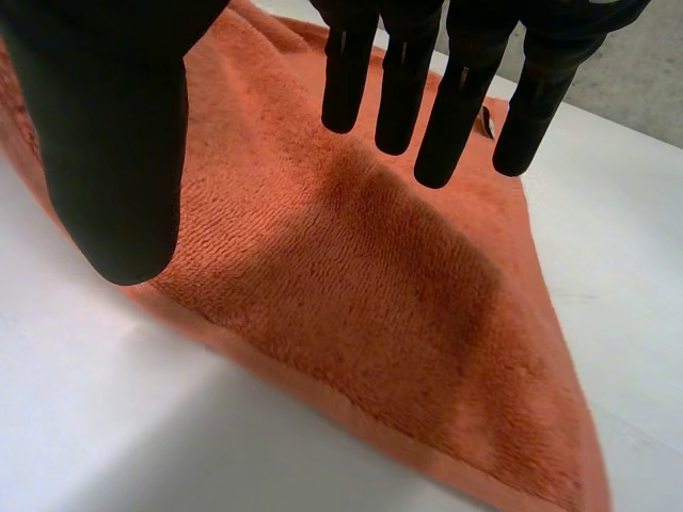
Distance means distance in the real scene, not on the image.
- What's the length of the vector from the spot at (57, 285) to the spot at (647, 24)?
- 26.1 inches.
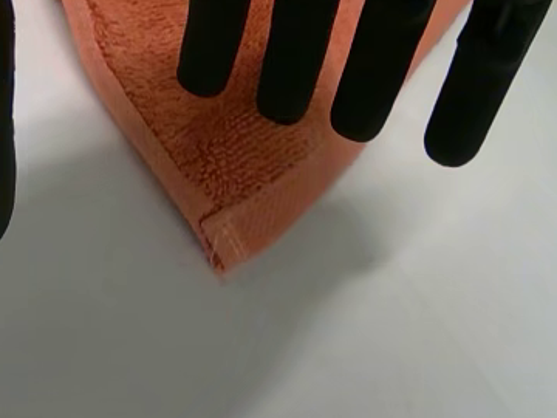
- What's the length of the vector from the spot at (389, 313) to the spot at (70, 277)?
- 3.7 inches.
